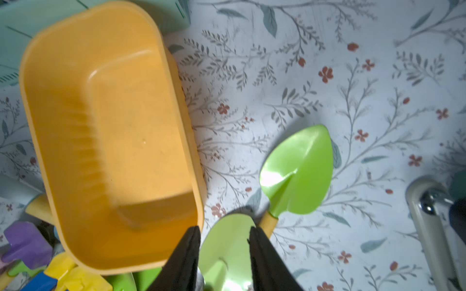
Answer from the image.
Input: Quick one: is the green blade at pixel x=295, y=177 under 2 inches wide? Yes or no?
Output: no
